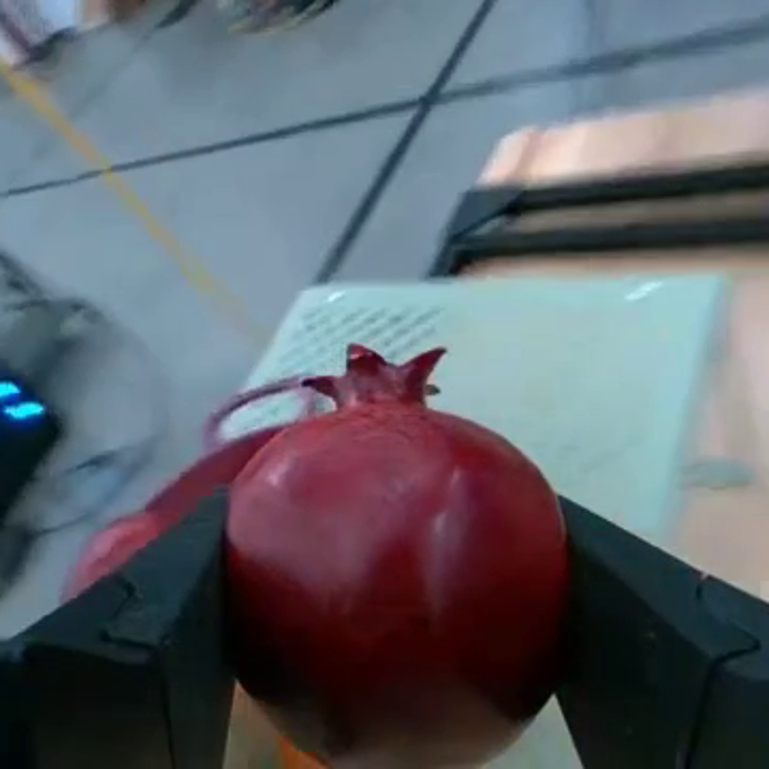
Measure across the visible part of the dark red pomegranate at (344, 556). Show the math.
Physical size: about 4.0 cm
Edges: (226, 553), (564, 562)
Size in pixels = sqrt((564 - 226)^2 + (562 - 553)^2) = 338 px
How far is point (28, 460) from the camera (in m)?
2.300
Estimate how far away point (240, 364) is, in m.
2.115
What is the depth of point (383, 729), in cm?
7.4
